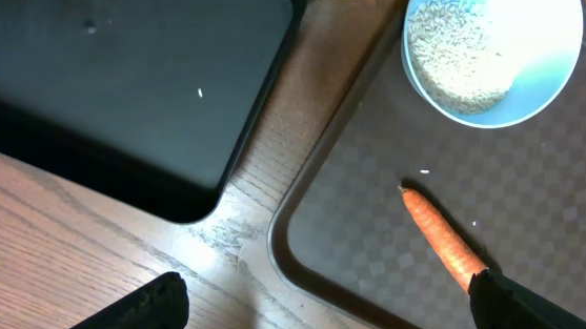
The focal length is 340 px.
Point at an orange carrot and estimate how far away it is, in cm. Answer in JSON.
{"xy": [443, 238], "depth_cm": 26.5}
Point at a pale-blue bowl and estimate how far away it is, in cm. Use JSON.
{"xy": [493, 48], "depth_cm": 25.4}
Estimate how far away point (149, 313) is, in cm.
7.7
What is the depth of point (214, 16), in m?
0.246
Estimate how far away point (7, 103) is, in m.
0.244
